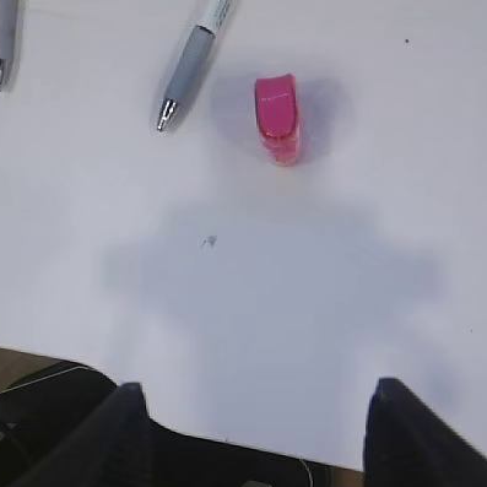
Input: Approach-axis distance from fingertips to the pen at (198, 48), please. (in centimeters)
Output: approx. 22.6 cm
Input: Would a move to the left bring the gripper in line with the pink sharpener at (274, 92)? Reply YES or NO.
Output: NO
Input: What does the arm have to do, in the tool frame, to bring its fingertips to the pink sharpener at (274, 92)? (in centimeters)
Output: 1.3 cm to the right, 3.3 cm up and 18.5 cm forward
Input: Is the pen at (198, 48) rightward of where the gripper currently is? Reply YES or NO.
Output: NO
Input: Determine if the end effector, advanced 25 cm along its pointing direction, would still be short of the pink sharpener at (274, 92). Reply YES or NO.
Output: NO
